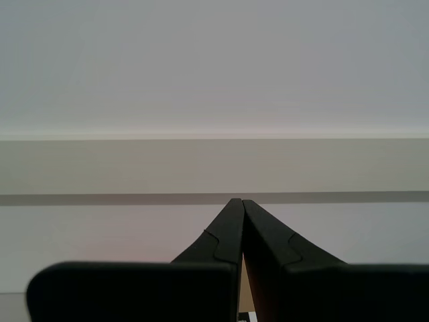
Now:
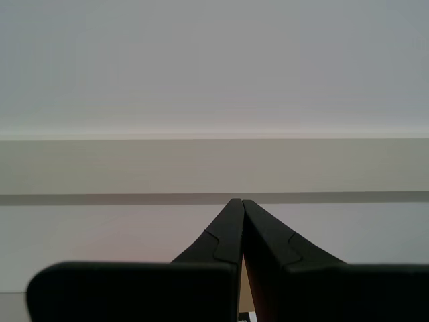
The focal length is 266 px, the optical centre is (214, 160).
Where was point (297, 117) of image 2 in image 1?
[292, 106]
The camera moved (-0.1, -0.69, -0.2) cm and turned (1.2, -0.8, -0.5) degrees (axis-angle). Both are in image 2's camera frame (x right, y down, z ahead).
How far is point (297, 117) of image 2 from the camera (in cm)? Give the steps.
Same point in image 1: (292, 106)
Lens distortion: small
Without the rotation = (292, 106) rotated by (-1.2, 0.8, 0.5) degrees = (296, 112)
Disparity in y = 112 − 117 = -5 px, too small to triangulate
Estimated depth ≈ 42.9 cm
